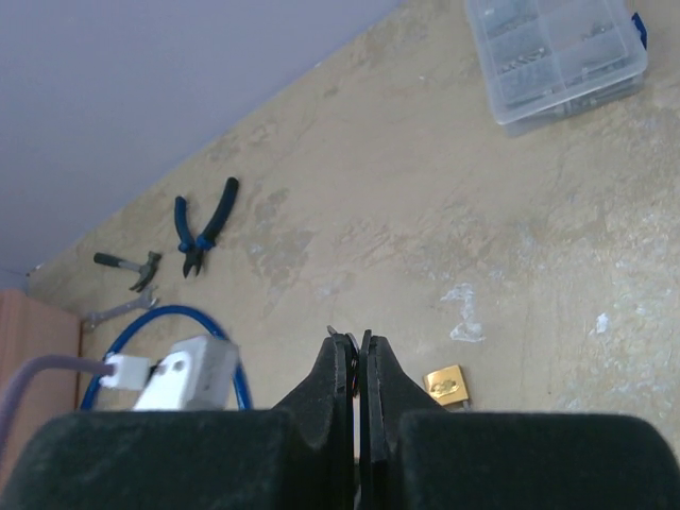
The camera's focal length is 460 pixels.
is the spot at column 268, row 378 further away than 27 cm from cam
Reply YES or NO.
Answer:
YES
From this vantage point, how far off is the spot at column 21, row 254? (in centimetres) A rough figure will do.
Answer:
approx. 89 cm
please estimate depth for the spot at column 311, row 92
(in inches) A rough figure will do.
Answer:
approx. 26 in
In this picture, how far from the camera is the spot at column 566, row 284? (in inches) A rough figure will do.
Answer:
approx. 15 in
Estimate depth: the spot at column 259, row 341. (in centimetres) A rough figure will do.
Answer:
approx. 55 cm
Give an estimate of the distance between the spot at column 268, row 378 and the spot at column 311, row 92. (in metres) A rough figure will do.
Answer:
approx. 0.40 m
